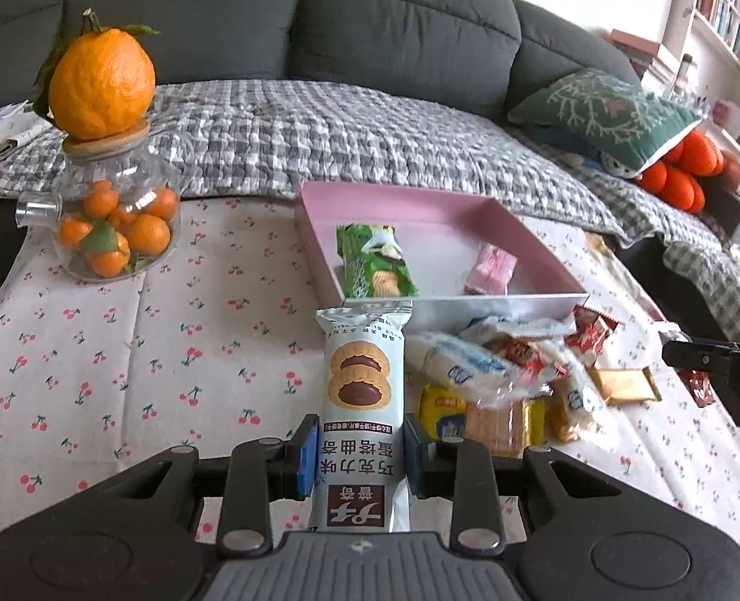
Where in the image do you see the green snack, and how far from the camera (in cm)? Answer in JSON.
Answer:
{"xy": [374, 261], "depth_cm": 30.1}

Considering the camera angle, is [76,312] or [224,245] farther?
[224,245]

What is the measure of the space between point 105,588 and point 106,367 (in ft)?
0.80

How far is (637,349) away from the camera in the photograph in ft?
1.20

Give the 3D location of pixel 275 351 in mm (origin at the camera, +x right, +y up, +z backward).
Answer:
(-67, -36, -275)

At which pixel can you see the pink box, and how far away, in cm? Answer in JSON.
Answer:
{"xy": [471, 309], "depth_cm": 29.6}

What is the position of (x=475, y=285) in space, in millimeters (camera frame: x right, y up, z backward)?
(95, 14, -350)

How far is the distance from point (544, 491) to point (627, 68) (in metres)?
1.48

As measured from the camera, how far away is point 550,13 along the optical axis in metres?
0.90

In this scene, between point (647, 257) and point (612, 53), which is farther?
point (612, 53)

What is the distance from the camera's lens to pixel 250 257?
35.2 centimetres

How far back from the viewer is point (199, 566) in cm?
4.7

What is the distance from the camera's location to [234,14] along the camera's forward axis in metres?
0.68

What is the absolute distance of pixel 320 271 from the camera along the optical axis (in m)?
0.31

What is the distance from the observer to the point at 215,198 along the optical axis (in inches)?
16.09

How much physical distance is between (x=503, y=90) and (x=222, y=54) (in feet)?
2.26

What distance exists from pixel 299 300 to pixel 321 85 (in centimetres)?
62.3

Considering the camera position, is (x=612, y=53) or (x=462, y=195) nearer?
(x=462, y=195)

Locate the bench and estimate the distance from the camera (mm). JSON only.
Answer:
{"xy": [96, 352], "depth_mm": 238}

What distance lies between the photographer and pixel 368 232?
0.33 meters
